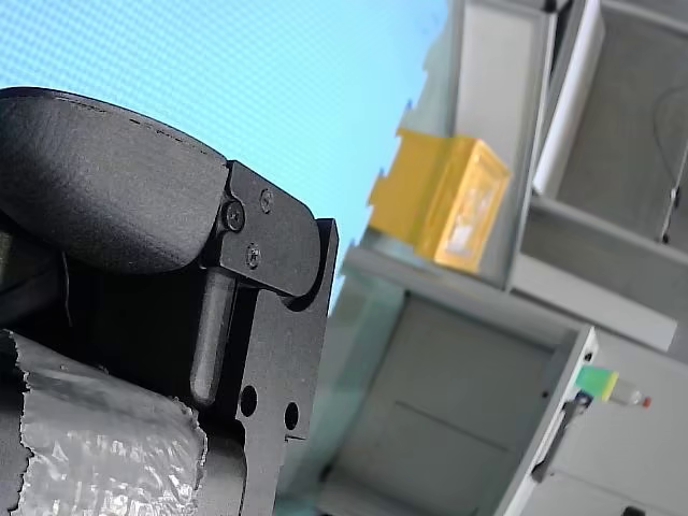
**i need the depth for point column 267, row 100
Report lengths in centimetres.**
36 cm.

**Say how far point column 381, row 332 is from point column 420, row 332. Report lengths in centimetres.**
11 cm.

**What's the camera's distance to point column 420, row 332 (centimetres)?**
194 cm.

